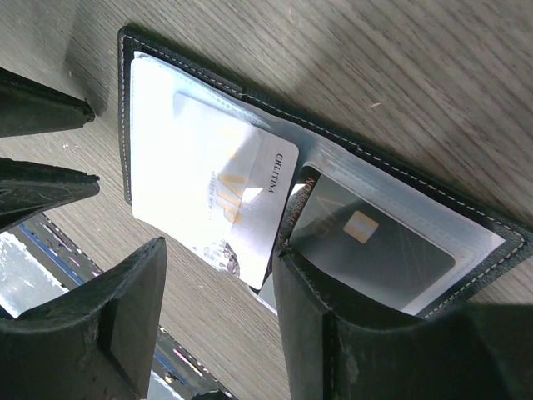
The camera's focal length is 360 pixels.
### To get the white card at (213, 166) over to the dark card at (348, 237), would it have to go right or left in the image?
Right

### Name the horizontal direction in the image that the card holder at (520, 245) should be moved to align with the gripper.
Left

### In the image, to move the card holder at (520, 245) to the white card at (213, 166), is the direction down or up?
Up

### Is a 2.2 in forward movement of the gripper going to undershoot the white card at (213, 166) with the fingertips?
No

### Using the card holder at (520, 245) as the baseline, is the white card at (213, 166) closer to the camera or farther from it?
Farther

